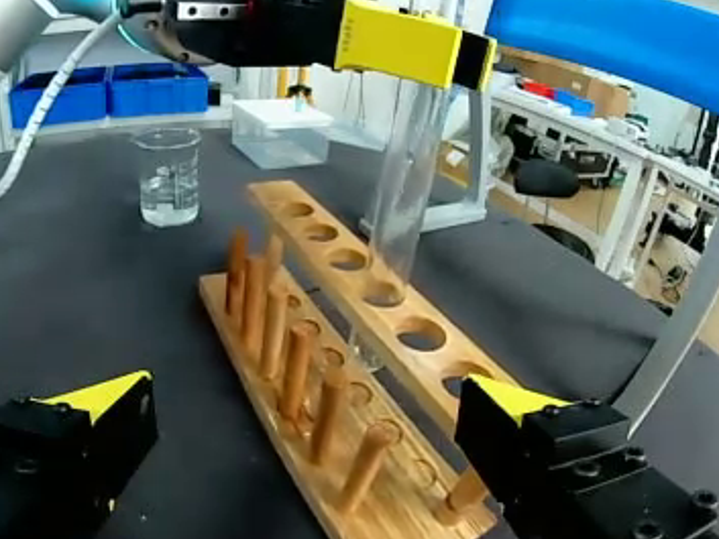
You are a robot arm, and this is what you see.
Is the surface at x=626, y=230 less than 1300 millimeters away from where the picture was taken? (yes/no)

no

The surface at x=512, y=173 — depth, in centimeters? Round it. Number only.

319

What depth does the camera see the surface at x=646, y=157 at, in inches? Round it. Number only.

55

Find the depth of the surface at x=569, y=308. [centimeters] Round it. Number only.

36

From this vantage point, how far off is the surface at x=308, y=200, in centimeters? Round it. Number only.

27

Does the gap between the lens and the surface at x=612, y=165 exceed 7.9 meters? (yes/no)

no

